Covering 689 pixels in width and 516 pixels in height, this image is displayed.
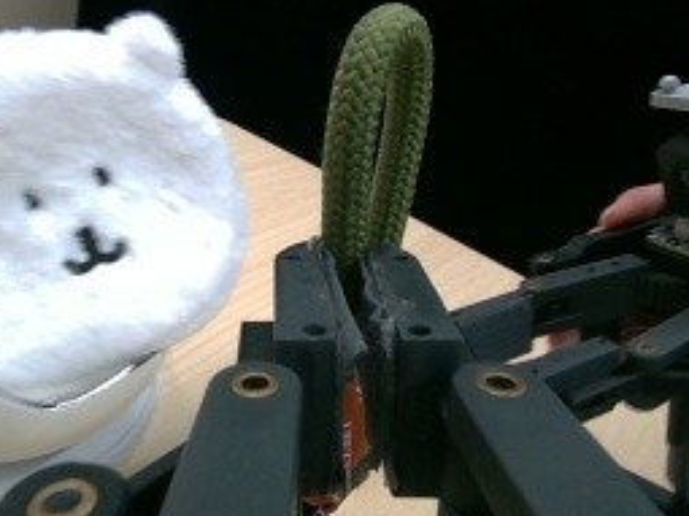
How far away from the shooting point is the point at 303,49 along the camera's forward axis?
3.970 feet

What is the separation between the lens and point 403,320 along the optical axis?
0.278ft

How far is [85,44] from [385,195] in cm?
13.5

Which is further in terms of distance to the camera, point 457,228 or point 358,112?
point 457,228

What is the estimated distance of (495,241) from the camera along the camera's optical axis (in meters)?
1.133

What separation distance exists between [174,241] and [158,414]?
0.110 metres

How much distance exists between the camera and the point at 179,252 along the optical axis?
0.759 ft

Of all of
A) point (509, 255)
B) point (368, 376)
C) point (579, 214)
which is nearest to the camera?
point (368, 376)

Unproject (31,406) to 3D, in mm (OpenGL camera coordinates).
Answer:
(-105, -50, -188)

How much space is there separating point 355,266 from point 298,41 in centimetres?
118.3

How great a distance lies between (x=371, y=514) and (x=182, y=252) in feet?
0.518

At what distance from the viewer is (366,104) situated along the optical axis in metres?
0.099

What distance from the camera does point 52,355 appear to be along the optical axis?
0.198 m

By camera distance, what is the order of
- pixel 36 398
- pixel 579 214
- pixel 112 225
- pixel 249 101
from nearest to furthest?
1. pixel 36 398
2. pixel 112 225
3. pixel 579 214
4. pixel 249 101

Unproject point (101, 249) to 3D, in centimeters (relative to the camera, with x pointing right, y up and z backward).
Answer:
(-9.3, 0.3, -21.6)

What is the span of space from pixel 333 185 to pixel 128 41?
0.467ft

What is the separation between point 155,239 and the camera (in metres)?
0.227

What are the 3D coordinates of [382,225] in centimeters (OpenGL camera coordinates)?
(0.8, 0.8, -13.7)

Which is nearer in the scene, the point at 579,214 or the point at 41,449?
the point at 41,449

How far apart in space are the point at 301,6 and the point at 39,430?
1143 millimetres

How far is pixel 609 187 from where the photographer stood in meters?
1.012

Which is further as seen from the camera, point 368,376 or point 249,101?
point 249,101

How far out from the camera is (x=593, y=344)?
0.587 feet
